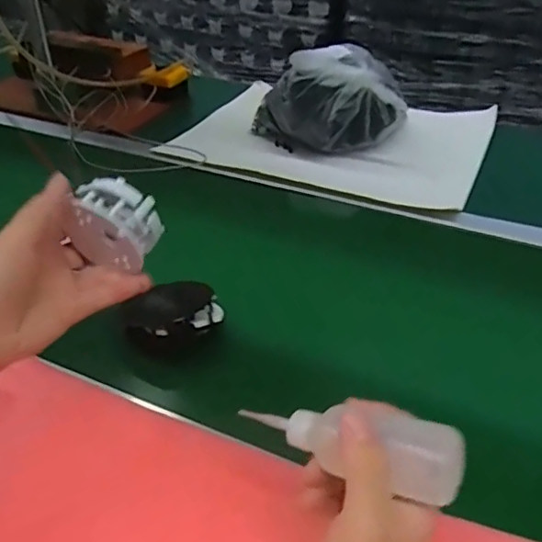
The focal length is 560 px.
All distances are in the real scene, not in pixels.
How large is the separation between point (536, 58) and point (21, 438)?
1926mm

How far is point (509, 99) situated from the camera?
1.92 metres

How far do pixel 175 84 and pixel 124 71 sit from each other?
9.4cm

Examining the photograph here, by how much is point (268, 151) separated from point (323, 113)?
12.4cm

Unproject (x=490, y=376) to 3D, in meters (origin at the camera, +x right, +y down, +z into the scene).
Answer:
(0.298, 0.143, 0.761)

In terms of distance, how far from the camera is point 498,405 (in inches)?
30.04

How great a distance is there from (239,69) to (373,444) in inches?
94.89

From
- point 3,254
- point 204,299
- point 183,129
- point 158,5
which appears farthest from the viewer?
point 158,5

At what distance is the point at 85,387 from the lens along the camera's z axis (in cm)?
48.6

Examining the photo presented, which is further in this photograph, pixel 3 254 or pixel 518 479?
pixel 518 479

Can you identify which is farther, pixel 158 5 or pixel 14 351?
pixel 158 5

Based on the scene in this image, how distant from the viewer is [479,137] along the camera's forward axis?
92.9cm

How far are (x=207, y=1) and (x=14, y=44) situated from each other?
1492 mm

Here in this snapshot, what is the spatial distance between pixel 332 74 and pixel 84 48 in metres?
0.50

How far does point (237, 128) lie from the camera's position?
108.3 centimetres

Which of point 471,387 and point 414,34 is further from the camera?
point 414,34

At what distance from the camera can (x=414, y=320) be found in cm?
75.0

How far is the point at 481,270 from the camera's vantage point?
0.73 metres

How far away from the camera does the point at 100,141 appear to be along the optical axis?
3.069 ft

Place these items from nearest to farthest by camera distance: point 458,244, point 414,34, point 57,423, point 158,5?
point 57,423
point 458,244
point 414,34
point 158,5

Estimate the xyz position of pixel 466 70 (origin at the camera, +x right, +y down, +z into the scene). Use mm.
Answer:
(656, -675, 1881)

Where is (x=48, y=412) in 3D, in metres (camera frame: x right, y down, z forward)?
(-0.184, 0.116, 0.462)

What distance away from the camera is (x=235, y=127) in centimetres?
108.2
